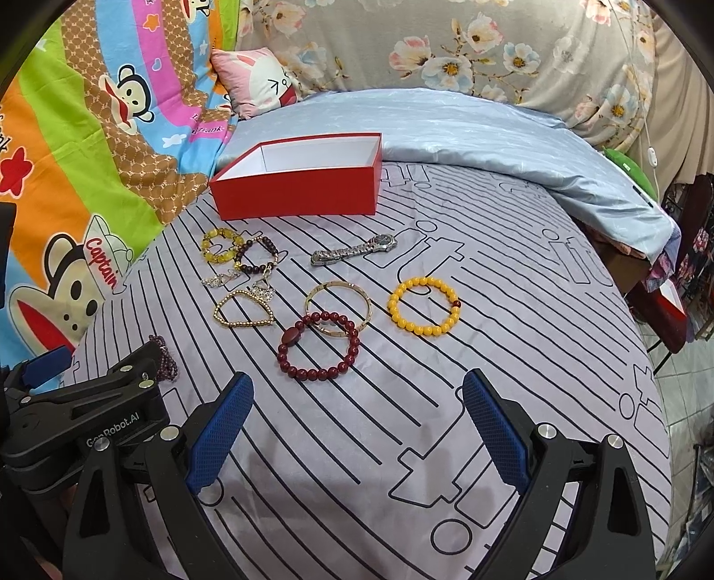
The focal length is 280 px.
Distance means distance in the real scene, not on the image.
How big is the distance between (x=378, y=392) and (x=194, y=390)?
14.9cm

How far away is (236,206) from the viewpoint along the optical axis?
13.51 inches

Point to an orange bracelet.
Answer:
(424, 311)

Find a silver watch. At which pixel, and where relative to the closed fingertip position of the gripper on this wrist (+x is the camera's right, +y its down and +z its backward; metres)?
(354, 253), offset (-0.005, -0.085, -0.156)

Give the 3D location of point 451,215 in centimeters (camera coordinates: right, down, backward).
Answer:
(12.0, -10.8, -32.9)

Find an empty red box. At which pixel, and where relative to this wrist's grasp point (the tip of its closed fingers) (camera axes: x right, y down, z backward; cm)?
[296,193], offset (-7.8, -16.9, -19.4)

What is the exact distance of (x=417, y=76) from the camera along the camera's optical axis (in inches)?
34.76

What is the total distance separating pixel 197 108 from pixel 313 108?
405 millimetres

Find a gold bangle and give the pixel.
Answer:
(337, 309)

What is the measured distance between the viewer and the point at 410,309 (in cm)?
23.5

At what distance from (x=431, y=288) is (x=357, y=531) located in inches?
8.18

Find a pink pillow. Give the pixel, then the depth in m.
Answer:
(259, 82), 0.754 m

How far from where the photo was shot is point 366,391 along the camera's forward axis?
0.188m

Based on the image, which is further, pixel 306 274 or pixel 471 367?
pixel 306 274

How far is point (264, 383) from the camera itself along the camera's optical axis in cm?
19.5

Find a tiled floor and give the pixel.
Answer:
(687, 401)

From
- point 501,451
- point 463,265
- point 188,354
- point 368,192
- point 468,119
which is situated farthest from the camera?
point 468,119

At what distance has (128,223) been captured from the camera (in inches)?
12.49

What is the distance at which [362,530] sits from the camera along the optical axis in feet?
0.399

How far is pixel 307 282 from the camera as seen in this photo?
10.46 inches

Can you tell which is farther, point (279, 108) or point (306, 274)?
point (279, 108)

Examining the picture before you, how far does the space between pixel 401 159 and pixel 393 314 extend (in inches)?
14.22

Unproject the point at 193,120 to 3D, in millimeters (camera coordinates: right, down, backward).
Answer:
(-437, -476, -520)
